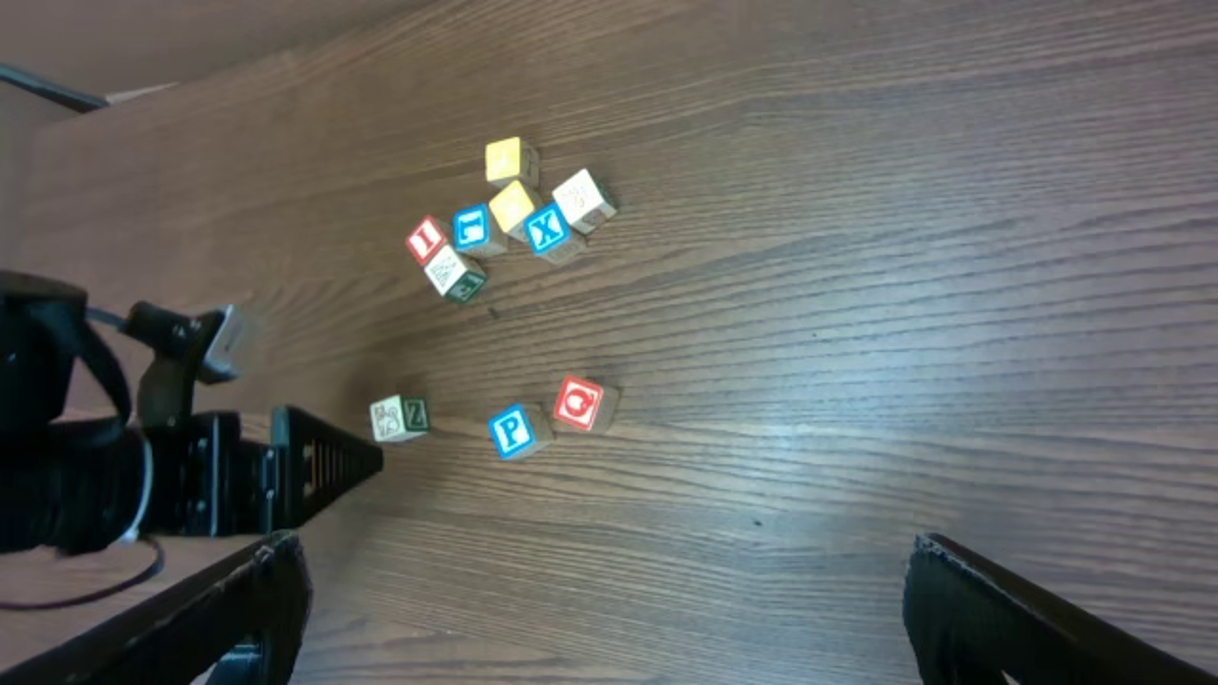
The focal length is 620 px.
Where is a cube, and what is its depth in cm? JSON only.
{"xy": [514, 162], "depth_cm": 45.6}
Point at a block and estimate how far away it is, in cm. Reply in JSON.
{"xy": [522, 434], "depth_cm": 42.3}
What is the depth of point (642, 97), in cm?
45.4
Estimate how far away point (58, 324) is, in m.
0.266
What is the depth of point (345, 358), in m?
0.542
